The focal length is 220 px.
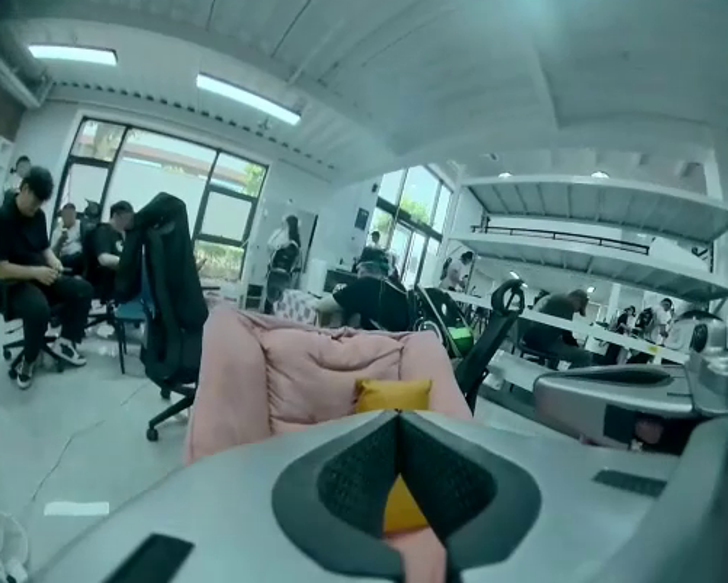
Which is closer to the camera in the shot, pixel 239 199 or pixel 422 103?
pixel 422 103

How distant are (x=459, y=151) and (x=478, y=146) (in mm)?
243

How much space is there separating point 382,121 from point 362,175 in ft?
4.092

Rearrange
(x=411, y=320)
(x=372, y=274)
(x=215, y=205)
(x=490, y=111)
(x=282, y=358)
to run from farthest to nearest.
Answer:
(x=215, y=205)
(x=490, y=111)
(x=372, y=274)
(x=411, y=320)
(x=282, y=358)

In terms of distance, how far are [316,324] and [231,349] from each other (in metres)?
0.859

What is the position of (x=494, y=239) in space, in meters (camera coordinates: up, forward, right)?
(0.349, 1.240, 0.824)

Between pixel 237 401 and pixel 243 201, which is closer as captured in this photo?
pixel 237 401

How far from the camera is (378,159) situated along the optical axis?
3.220 meters

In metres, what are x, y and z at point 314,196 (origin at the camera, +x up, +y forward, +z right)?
(1.818, 4.115, -0.974)

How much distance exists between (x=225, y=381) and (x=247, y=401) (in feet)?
0.189

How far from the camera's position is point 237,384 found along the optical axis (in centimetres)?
37.2

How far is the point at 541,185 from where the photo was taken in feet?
3.551

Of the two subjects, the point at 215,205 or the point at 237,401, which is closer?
the point at 237,401

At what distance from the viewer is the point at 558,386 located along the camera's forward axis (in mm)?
96

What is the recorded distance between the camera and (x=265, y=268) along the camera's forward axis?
11.504 ft

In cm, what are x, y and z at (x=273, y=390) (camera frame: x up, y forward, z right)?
(-20.9, 44.0, -19.9)

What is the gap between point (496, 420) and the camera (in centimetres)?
130.0

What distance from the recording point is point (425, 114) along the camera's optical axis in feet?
6.832

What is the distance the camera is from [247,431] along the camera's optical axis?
344mm

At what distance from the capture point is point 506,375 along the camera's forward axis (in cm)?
107.2

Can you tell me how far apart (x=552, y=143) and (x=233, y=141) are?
4409 millimetres

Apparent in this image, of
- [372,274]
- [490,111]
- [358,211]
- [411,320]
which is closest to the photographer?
[411,320]

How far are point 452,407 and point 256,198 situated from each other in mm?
4422
